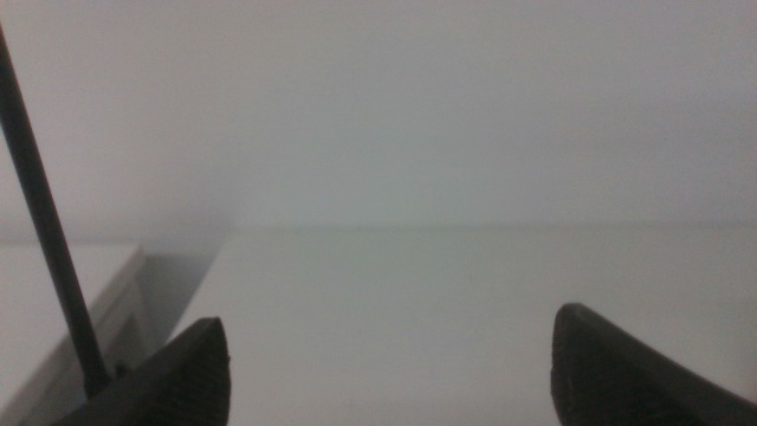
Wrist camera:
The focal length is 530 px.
Taken left-right from the claw, the thin dark rod near [47, 225] is located 260 millimeters left.
Counting only the direction the gripper points, the thin dark rod near [47, 225] is ahead of the jaw tips by 288 millimeters.
